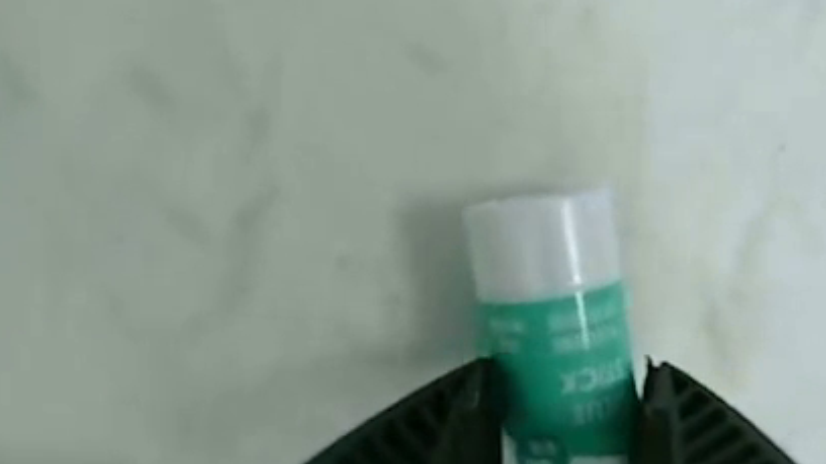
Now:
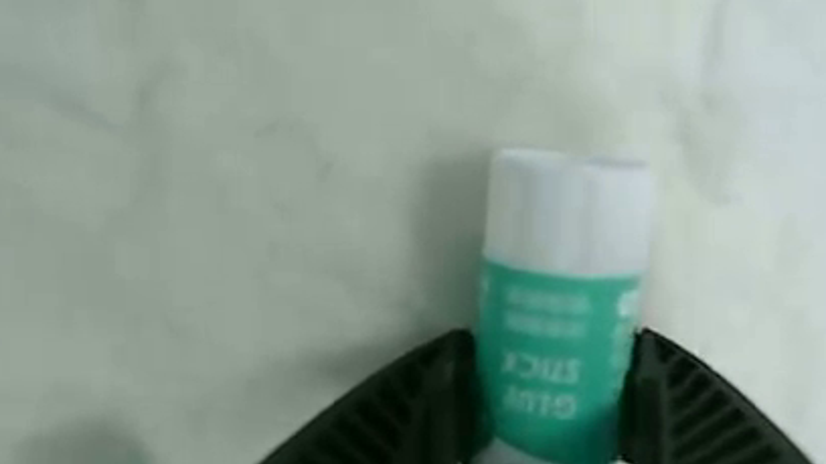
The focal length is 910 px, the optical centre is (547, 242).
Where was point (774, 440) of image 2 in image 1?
on the gripper
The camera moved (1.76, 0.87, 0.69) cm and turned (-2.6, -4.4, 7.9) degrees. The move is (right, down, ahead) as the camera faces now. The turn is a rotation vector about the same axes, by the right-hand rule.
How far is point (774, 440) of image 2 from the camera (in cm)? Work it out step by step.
Same point in image 1: it moves with the camera, so can't triangulate
Depth ≈ 10.6 cm
